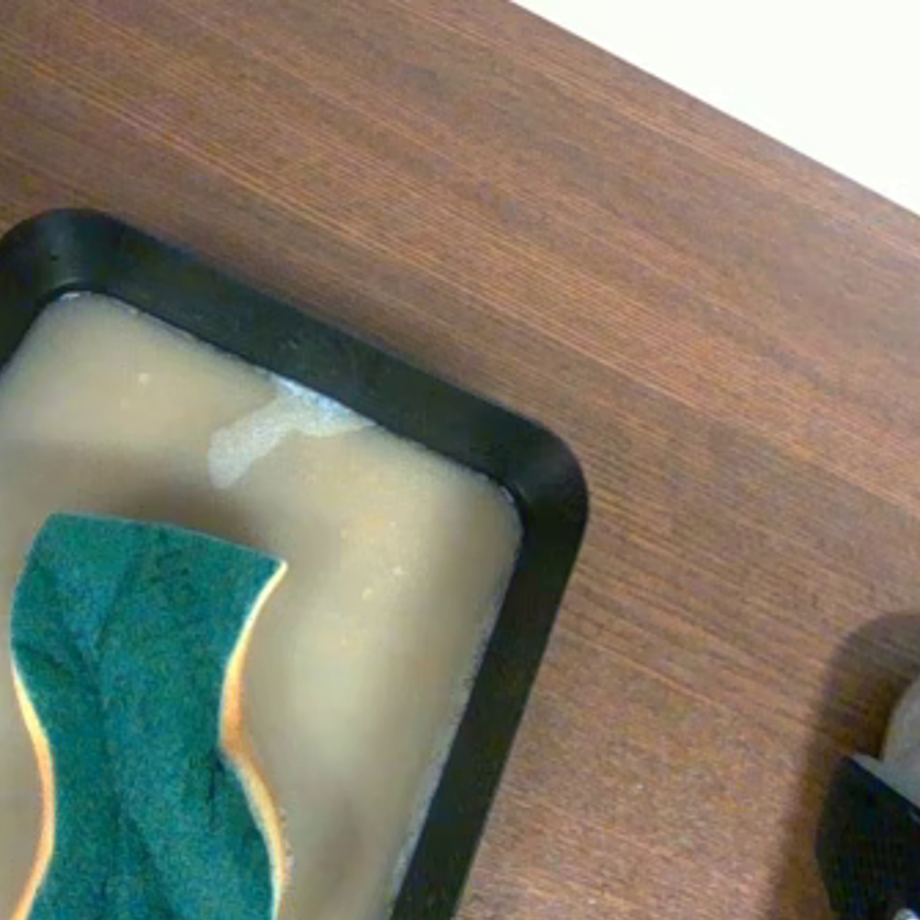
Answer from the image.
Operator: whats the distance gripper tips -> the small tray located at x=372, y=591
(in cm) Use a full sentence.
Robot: The distance separating the small tray located at x=372, y=591 from the fingertips is 19.0 centimetres.
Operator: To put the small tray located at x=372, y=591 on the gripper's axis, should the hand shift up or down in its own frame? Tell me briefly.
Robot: Go down.
